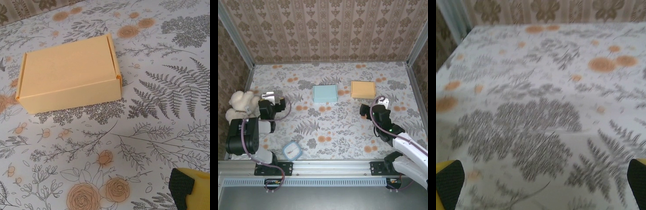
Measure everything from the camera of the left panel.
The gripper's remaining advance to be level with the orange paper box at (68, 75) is 7.3 in.
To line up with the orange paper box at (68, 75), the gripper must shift left.
